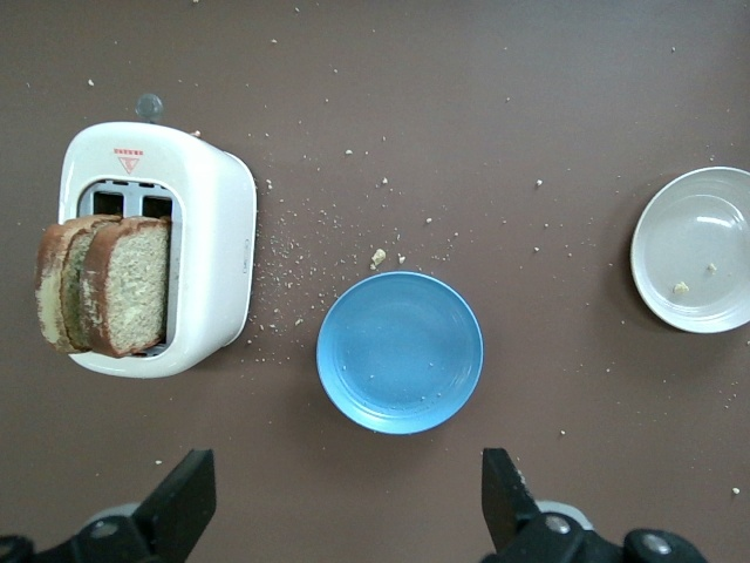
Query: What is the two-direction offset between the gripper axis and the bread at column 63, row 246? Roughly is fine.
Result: left: 211 mm, then up: 76 mm
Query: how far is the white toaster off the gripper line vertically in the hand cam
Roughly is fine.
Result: up: 141 mm
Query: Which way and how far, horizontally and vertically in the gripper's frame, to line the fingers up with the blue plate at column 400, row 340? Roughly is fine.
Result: right: 36 mm, then down: 38 mm
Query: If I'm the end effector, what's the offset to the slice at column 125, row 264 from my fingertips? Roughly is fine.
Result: left: 180 mm, then up: 63 mm, then forward: 180 mm
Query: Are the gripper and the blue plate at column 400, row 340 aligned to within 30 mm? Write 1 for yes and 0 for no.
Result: 0
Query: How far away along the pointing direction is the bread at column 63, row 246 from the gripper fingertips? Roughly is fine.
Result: 158 mm
